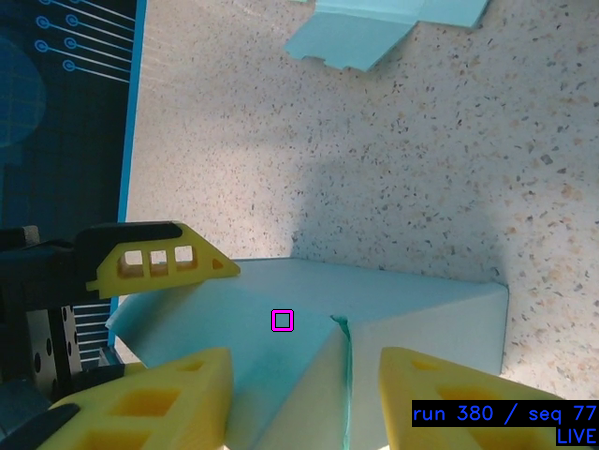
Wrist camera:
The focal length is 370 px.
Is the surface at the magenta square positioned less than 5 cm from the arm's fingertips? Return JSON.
{"answer": true}

